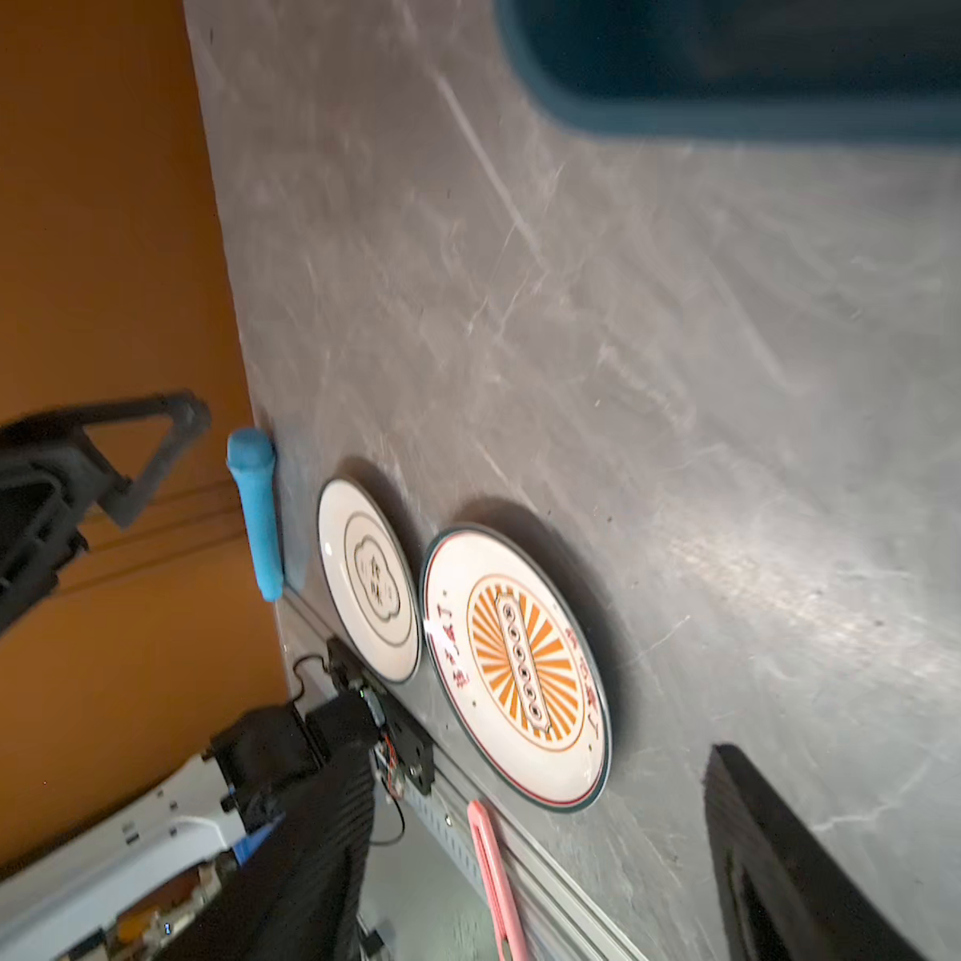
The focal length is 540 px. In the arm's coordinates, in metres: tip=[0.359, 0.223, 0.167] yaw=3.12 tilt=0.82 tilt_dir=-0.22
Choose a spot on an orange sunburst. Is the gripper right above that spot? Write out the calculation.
Orange sunburst: pixel (516, 666)
Where the gripper would land: (835, 516)
Offset right in the picture ~ -0.169 m
Offset up in the picture ~ -0.153 m
Picture right, in the arm's axes = (cos(yaw), sin(yaw)) = (cos(3.12), sin(3.12)) = (-1.000, 0.022)
Picture up, in the arm's axes = (-sin(yaw), cos(yaw)) = (-0.022, -1.000)
Move = offset right * picture right + offset up * picture up = -0.169 * (-1.000, 0.022) + (-0.153) * (-0.022, -1.000) = (0.172, 0.149) m
New position = tip + move = (0.359, 0.223) + (0.172, 0.149) = (0.531, 0.372) m
Length of the move = sqrt(0.172**2 + 0.149**2) = 0.228 m
Lined up (within 0.02 m)? 0.228 >= 0.02, so no
